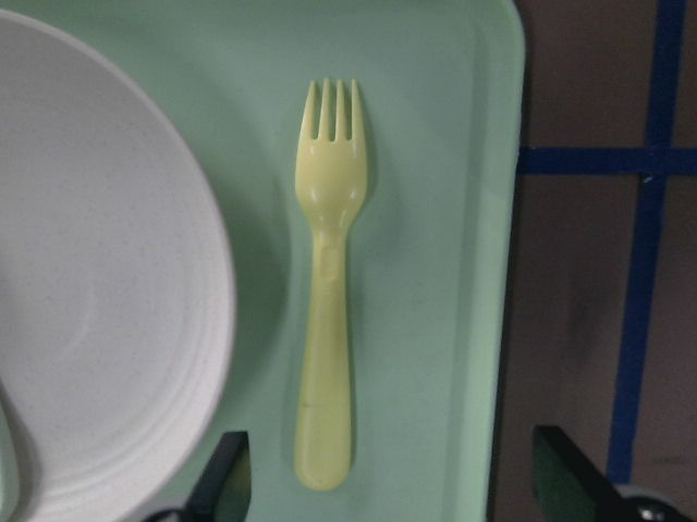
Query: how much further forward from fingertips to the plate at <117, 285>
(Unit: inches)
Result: 1.6 in
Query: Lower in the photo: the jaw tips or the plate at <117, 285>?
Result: the jaw tips
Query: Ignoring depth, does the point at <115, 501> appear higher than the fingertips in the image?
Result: no
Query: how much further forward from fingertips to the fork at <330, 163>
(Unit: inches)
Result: 1.5 in
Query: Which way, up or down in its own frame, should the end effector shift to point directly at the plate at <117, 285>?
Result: up
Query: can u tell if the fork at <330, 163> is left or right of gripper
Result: left
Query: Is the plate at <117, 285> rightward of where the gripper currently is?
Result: no
